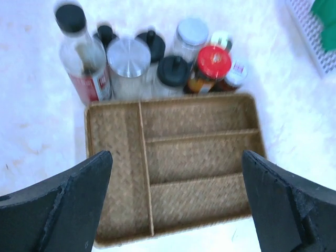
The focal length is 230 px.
In a straight line, how far is the condiment bottles at (130, 54) from the fingertips?
roughly 26.0 cm
Tell me the along-axis distance from the gripper's tips to the tall red-labelled bottle at (83, 58).
roughly 19.0 cm
how far away is the wooden tray at (196, 154) from the camera in this shot
roughly 50.3 cm
